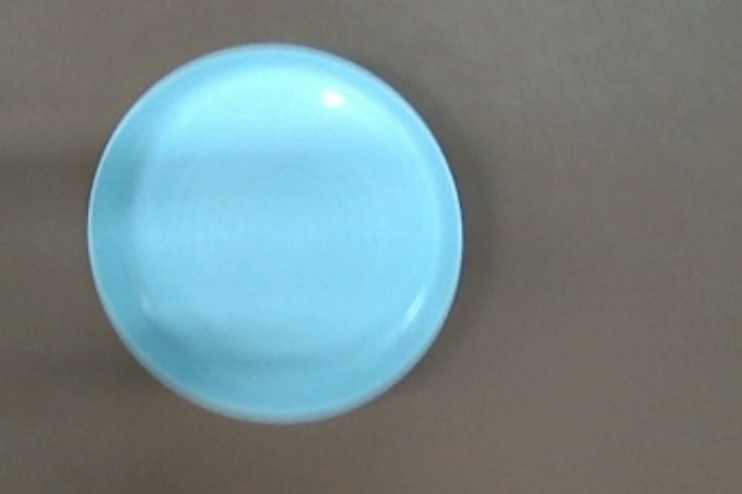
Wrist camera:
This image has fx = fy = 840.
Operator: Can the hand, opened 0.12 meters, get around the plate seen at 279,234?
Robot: No.
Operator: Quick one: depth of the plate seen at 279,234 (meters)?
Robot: 0.426 meters from the camera.
